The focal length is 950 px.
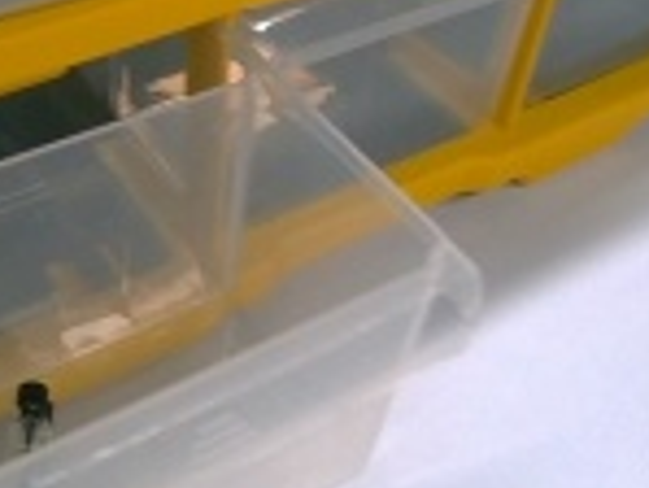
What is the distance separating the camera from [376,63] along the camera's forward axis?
0.922 ft

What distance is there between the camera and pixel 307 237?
22.3 cm

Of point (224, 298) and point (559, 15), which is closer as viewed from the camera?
point (224, 298)

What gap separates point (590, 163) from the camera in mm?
375

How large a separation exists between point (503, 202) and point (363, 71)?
3.78 inches

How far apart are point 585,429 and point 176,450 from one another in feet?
0.56

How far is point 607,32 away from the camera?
0.36m

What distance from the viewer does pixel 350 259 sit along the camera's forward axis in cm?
20.8

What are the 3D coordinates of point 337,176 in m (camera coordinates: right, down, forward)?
(0.002, -0.014, 0.204)

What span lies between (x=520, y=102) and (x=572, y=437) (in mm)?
117

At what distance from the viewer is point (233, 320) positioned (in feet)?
0.90

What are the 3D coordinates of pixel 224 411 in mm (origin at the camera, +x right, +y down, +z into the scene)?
(-17, 27, 152)

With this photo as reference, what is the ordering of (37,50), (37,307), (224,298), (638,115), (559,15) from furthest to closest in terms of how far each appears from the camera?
1. (638,115)
2. (559,15)
3. (224,298)
4. (37,307)
5. (37,50)

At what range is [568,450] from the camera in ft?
0.93

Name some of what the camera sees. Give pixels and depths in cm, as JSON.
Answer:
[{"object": "small black screw", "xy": [37, 407], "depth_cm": 23.2}]

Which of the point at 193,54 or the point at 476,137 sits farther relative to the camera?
the point at 476,137

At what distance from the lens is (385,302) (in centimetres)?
17.0

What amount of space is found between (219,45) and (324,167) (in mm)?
44
